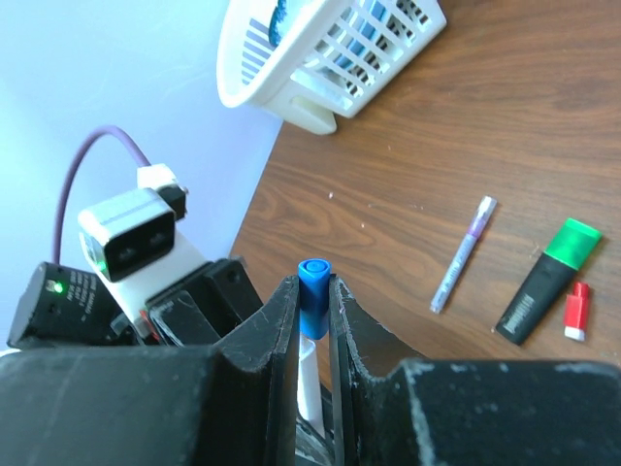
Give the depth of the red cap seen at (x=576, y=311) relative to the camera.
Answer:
27.1 cm, roughly.
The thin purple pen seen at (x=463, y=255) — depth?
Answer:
Estimated at 35.4 cm.
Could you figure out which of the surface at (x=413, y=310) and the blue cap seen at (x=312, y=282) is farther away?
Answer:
The surface at (x=413, y=310) sits farther back.
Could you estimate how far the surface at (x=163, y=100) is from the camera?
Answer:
Estimated at 62.7 cm.
